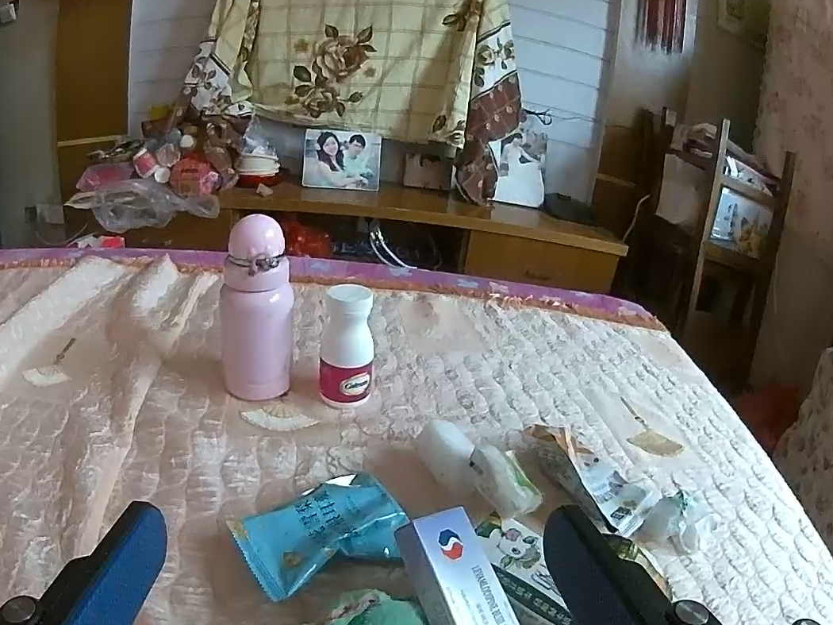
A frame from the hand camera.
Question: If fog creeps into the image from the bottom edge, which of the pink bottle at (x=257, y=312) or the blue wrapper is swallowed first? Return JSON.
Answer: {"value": "the blue wrapper"}

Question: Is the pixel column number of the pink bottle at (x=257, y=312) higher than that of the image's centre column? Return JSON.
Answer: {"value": "no"}

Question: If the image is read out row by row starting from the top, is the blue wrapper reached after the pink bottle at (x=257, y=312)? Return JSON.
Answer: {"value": "yes"}

